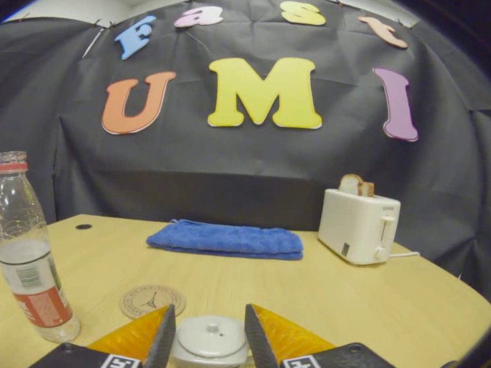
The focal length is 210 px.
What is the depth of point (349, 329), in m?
0.195
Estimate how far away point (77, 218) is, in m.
0.694
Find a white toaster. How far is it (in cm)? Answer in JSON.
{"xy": [359, 218], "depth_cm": 37.2}
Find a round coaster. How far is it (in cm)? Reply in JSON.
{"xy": [147, 298], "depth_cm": 26.8}
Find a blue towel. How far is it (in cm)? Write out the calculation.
Location: (188, 236)
Endpoints: (155, 233), (301, 246)
Size in the image = sqrt((301 - 155)^2 + (246 - 233)^2) = 147 px
Actual size ≈ 34.8 cm
Distance from the camera = focal length * actual size / size in the image = 210 * 34.8 / 147 = 49.7 cm
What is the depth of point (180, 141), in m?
0.675
